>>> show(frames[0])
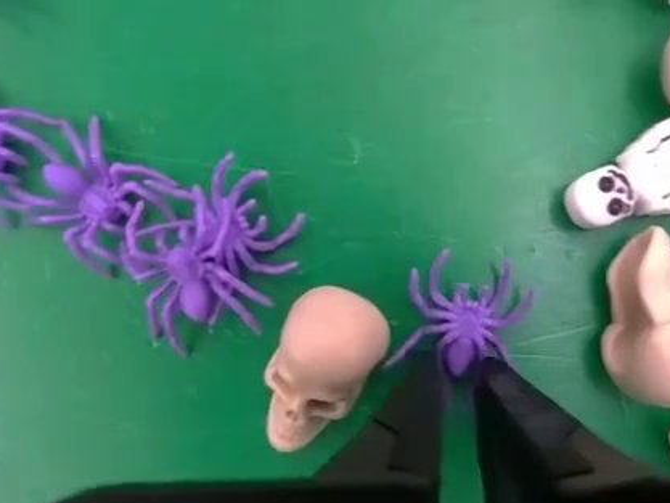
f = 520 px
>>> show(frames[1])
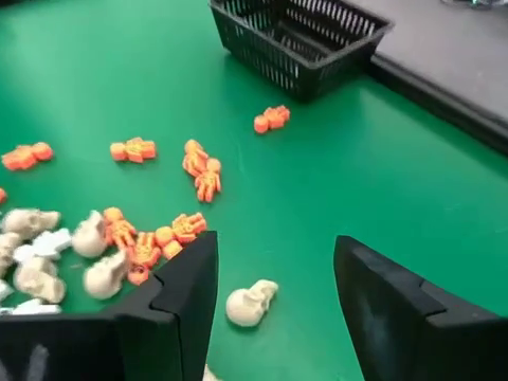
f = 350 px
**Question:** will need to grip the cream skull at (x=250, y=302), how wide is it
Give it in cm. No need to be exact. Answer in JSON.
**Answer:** {"estimate_cm": 2}

